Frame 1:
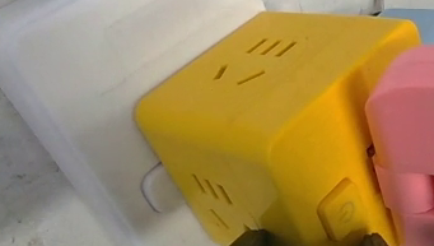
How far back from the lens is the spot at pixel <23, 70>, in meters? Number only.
0.151

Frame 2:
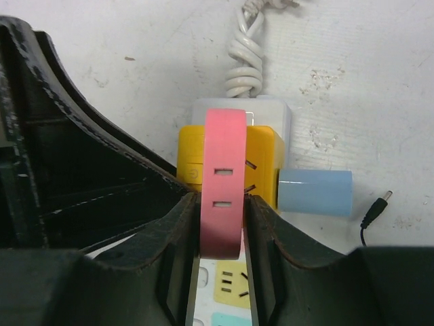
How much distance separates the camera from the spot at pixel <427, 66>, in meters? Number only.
0.215

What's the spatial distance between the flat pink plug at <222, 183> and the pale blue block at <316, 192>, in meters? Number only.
0.076

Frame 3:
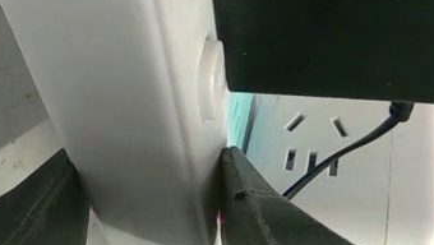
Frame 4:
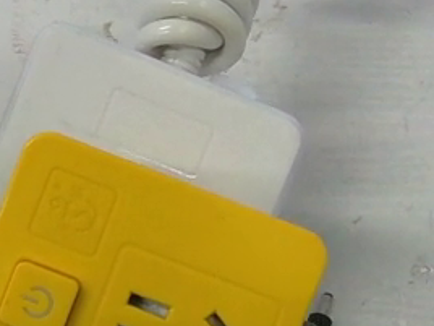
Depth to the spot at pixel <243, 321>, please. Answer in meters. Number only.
0.123

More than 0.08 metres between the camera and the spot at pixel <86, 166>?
yes

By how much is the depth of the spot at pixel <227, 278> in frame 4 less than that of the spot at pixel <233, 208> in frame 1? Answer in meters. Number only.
0.028

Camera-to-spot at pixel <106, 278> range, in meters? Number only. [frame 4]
0.121

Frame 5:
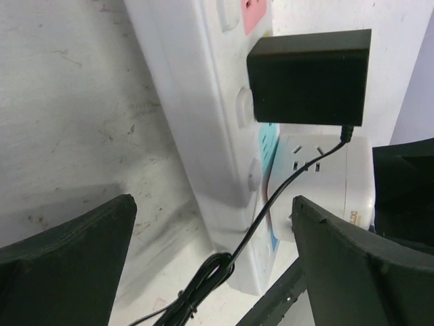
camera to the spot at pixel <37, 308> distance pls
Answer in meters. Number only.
0.073

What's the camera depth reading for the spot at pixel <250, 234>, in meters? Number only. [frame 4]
0.125

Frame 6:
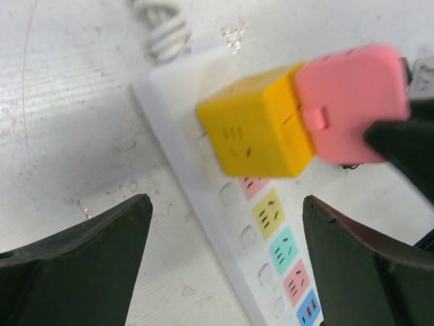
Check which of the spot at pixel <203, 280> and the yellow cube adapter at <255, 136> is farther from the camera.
spot at pixel <203, 280>

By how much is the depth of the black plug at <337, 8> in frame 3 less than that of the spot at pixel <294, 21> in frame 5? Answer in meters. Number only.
0.107

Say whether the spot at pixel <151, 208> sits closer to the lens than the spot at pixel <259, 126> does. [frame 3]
yes

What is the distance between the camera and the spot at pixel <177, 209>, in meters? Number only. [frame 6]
0.255

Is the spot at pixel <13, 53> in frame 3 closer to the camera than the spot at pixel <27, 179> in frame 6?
yes

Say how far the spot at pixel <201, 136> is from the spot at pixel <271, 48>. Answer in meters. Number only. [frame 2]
0.134

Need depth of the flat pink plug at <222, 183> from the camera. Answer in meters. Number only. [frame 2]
0.118

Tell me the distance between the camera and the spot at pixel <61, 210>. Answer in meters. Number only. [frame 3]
0.109

